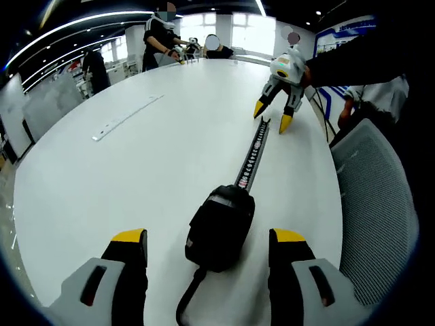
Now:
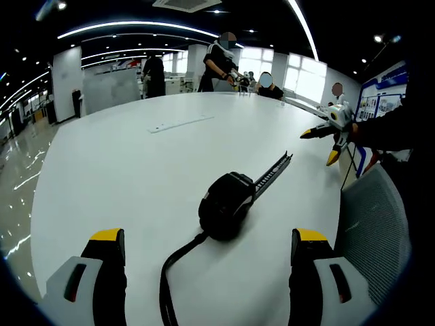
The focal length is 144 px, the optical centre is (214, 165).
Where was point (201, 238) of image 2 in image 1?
[201, 274]
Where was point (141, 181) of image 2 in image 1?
[103, 218]
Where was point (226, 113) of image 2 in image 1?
[177, 86]
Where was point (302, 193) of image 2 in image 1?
[294, 165]
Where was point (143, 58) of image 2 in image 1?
[81, 57]
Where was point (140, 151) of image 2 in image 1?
[90, 173]
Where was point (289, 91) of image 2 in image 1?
[238, 48]
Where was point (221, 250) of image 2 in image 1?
[231, 278]
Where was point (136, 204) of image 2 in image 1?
hidden
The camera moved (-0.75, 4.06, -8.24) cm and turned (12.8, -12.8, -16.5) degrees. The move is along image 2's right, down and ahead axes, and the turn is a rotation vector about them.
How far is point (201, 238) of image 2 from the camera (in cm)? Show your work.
In image 1: (201, 274)
Lens distortion: too large to triangulate
Estimated depth ≈ 18.4 cm
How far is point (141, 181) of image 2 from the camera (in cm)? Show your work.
In image 1: (103, 218)
Lens distortion: too large to triangulate
Estimated depth ≈ 26.2 cm
